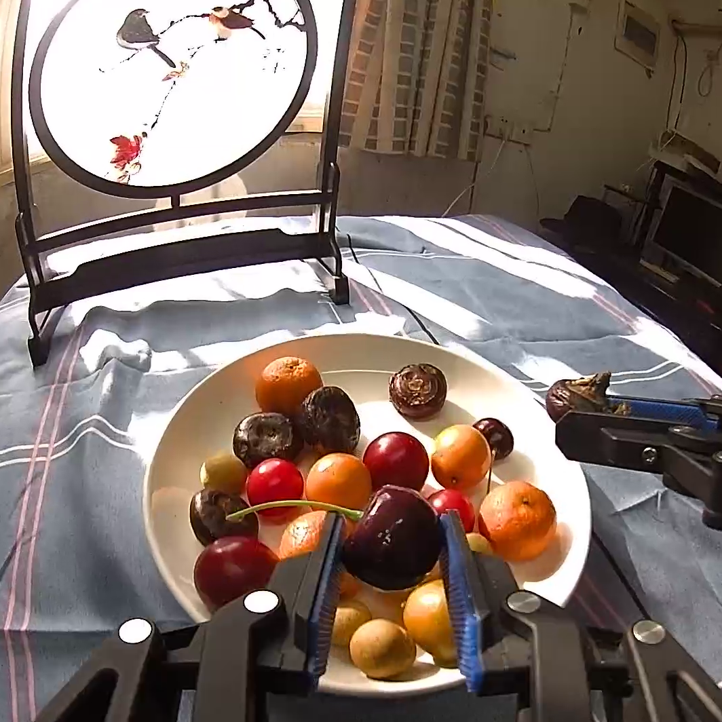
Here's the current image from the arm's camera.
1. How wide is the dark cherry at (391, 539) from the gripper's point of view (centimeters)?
Around 2.4 centimeters.
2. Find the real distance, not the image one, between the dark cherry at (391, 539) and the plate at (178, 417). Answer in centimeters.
Around 18.4 centimeters.
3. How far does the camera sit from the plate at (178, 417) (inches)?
Around 9.2 inches.
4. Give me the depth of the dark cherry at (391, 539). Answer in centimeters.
Around 10.7 centimeters.
